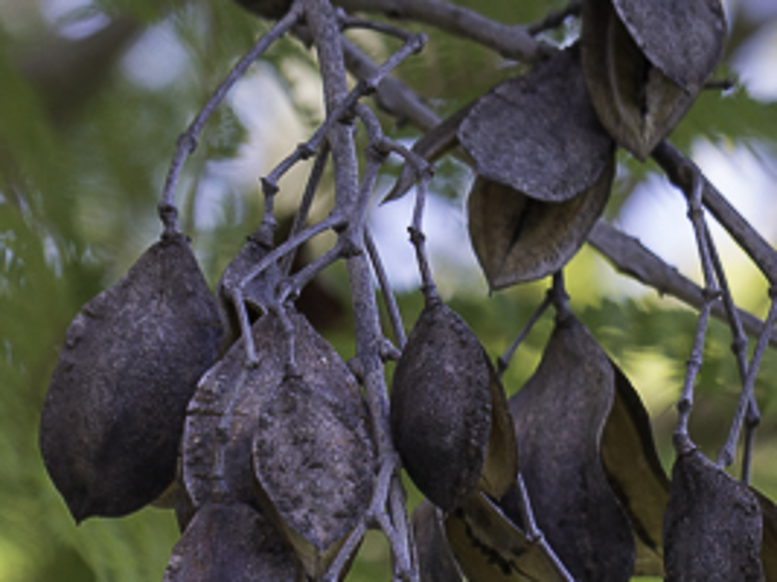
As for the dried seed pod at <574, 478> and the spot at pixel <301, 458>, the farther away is the dried seed pod at <574, 478>.
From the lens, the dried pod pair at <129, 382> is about 0.39 m away.
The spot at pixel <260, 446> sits 0.36 m from the camera.
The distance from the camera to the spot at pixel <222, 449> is 0.37 m.
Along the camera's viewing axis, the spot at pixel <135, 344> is 0.39 m out.
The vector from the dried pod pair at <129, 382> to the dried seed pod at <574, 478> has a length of 0.08 m.
